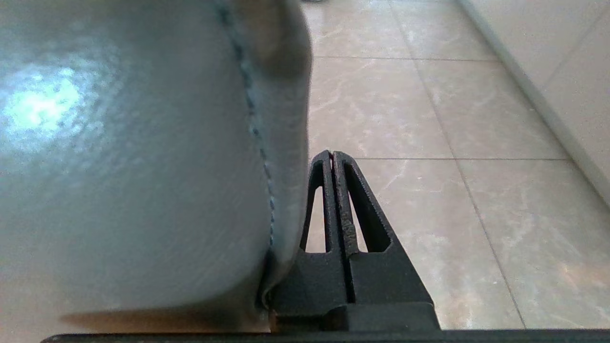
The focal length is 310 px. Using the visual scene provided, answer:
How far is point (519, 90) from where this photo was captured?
1269 millimetres

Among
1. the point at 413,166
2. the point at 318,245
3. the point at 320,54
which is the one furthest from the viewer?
the point at 320,54

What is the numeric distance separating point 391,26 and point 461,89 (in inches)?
20.78

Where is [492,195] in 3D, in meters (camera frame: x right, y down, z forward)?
(0.577, 0.072, 0.966)

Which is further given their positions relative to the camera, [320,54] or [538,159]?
[320,54]

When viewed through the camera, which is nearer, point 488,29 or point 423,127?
point 423,127

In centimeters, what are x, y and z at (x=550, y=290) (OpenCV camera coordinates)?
(62.7, 30.6, 79.3)

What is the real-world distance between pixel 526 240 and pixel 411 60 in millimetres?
877

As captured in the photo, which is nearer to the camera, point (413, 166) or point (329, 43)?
point (413, 166)

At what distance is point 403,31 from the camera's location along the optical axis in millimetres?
1522

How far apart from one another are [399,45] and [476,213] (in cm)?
90.1

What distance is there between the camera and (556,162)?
41.27 inches

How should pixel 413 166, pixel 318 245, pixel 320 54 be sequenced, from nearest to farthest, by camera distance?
pixel 318 245, pixel 413 166, pixel 320 54

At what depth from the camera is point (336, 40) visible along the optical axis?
1466mm

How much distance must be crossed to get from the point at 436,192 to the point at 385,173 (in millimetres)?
167

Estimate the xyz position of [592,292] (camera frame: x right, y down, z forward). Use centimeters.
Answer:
(73.1, 31.1, 79.1)

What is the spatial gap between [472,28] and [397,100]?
73.9cm

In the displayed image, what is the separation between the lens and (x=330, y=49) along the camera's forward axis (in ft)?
4.65

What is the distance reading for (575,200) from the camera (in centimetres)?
95.8

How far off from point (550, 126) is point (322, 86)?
2.888 ft

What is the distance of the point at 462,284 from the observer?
798 millimetres

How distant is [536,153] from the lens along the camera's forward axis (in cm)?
107.1

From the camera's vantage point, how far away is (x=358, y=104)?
120.3cm
